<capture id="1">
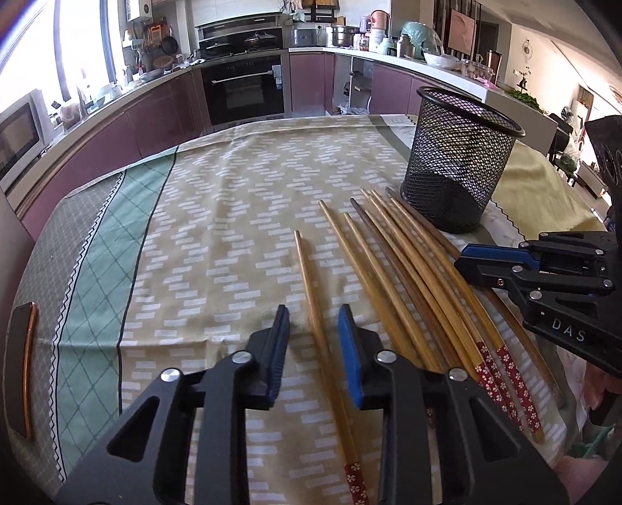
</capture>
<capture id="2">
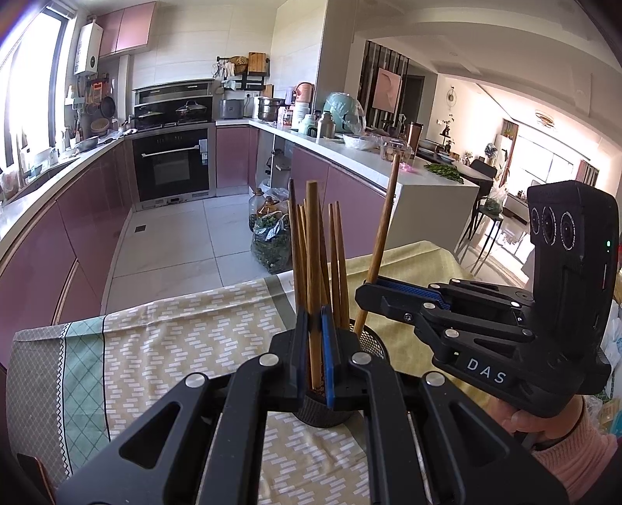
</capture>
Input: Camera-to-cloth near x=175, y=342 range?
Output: The cloth near x=175, y=342 appears at a camera distance of 0.26 metres.
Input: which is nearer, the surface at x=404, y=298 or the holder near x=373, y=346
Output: Comparing the surface at x=404, y=298 and the holder near x=373, y=346, the smaller distance from the camera belongs to the surface at x=404, y=298.
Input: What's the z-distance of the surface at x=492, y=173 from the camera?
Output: The depth of the surface at x=492, y=173 is 2.08 metres.
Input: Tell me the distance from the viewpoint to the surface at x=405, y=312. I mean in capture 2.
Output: The camera sees the surface at x=405, y=312 at a depth of 0.14 metres.
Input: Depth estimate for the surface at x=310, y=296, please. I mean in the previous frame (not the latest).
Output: Relative to the camera, the surface at x=310, y=296 sits at a depth of 0.13 metres.
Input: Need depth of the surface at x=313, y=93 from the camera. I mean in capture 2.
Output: Along the camera's viewing axis, the surface at x=313, y=93 is 1.50 metres out.
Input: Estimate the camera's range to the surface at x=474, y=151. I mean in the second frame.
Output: The estimated depth of the surface at x=474, y=151 from the camera is 4.45 metres.
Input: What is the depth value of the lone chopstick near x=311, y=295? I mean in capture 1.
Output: The distance between the lens and the lone chopstick near x=311, y=295 is 0.13 metres.
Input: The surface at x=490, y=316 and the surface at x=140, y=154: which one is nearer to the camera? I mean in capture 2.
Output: Measured from the camera, the closer of the surface at x=490, y=316 and the surface at x=140, y=154 is the surface at x=490, y=316.
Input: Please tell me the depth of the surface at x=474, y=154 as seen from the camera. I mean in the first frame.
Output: The surface at x=474, y=154 sits 0.12 metres from the camera.
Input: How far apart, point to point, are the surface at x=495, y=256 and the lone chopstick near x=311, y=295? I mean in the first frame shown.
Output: As the crow flies, the surface at x=495, y=256 to the lone chopstick near x=311, y=295 is 0.12 metres.
